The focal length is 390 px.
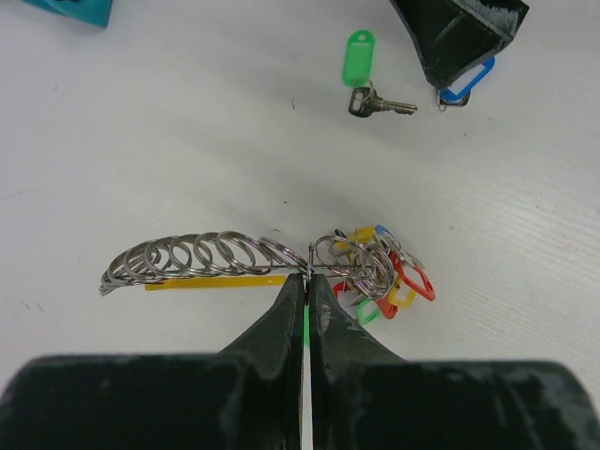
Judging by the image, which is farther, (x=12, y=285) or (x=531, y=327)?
(x=12, y=285)

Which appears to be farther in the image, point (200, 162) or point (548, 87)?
point (200, 162)

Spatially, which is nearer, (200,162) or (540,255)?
(540,255)

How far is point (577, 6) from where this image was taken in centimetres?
27.2

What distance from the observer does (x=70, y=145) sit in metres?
0.378

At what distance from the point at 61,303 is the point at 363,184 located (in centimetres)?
29.1

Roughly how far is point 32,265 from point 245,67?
0.270m

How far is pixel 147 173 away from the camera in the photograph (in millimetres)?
352

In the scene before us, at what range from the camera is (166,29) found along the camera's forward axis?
1.195 ft

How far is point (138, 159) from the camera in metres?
0.356

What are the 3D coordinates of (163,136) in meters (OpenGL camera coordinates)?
(-0.120, 0.078, -0.352)

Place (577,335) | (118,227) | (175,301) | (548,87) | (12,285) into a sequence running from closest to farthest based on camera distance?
(577,335)
(548,87)
(175,301)
(118,227)
(12,285)

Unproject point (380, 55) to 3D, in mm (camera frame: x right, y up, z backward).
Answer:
(63, 133, -307)

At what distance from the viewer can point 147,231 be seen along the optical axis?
0.345 meters

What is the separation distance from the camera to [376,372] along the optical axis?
33 millimetres

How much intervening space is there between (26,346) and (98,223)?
13.3 centimetres

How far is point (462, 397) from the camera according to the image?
3.1 centimetres

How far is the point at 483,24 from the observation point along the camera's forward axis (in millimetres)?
169

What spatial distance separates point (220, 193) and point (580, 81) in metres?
0.279

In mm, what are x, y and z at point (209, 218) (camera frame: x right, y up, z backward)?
(-75, 5, -330)

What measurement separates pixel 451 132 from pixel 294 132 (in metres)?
0.121

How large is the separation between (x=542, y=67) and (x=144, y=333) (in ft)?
1.220

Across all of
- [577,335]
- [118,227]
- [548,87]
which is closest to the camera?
[577,335]
